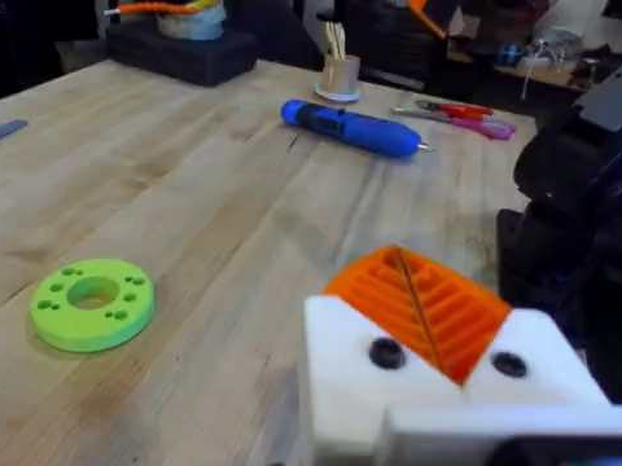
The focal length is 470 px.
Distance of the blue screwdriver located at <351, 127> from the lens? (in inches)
26.0
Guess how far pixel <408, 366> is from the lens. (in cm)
10.9
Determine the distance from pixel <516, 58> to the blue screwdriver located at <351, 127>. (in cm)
158.1
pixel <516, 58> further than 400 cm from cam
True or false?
False
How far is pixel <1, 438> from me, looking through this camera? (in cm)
27.3
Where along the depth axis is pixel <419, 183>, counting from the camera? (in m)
0.620
